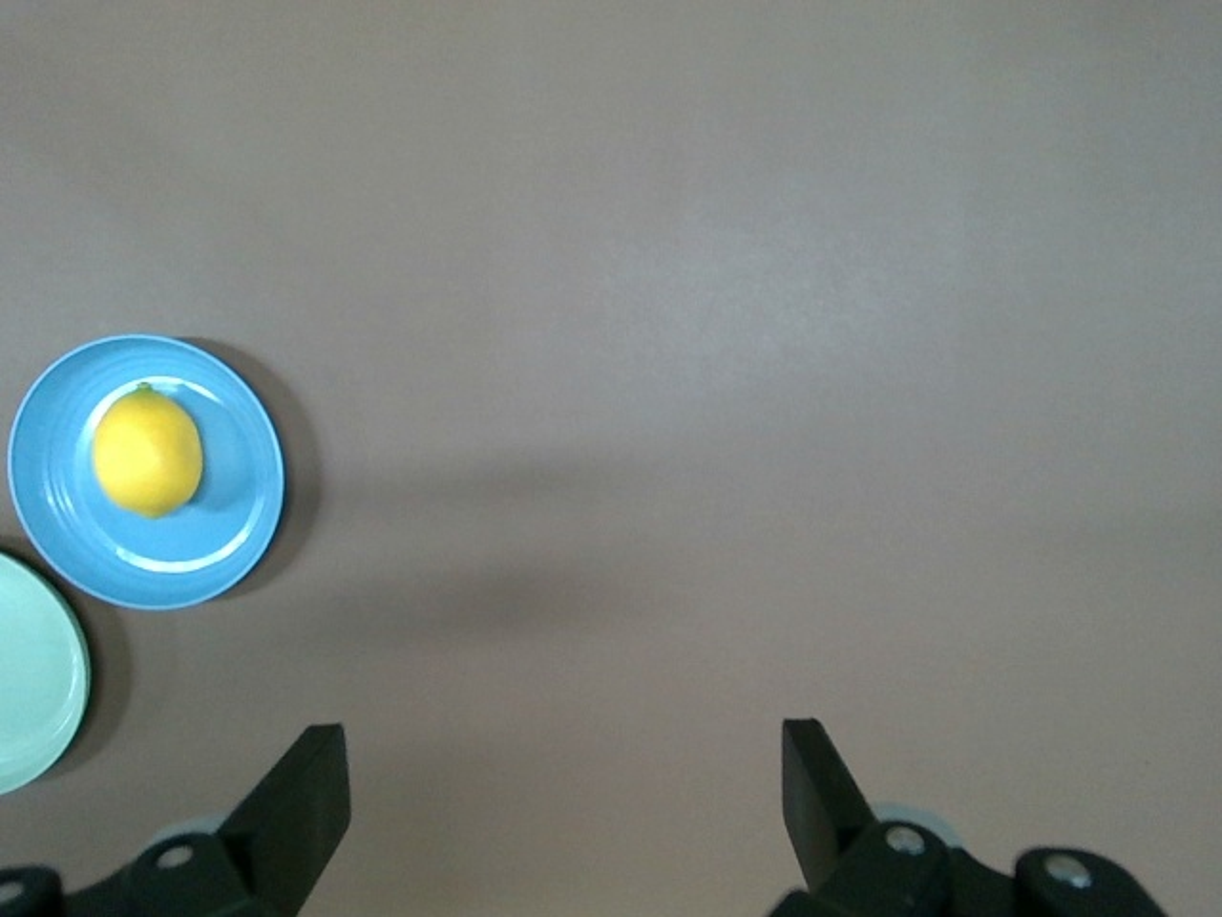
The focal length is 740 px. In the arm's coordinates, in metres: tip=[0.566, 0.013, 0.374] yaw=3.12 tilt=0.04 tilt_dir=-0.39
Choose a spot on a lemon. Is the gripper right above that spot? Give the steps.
Lemon: at (146, 440)
Where the gripper would land: (616, 491)
Error right in the picture ≈ -0.307 m
Error up in the picture ≈ 0.044 m
Picture right, in the arm's axes = (cos(yaw), sin(yaw)) = (cos(3.12), sin(3.12)) = (-1.000, 0.022)
Picture up, in the arm's axes = (-sin(yaw), cos(yaw)) = (-0.022, -1.000)
Move = error right × picture right + error up × picture up = -0.307 × (-1.000, 0.022) + 0.044 × (-0.022, -1.000) = (0.306, -0.051) m
Target = tip + move = (0.566, 0.013) + (0.306, -0.051) = (0.872, -0.038) m
Length of the move = √(0.306² + (-0.051)²) = 0.310 m
Lined up (within 0.02 m)? 0.310 ≥ 0.02, so no
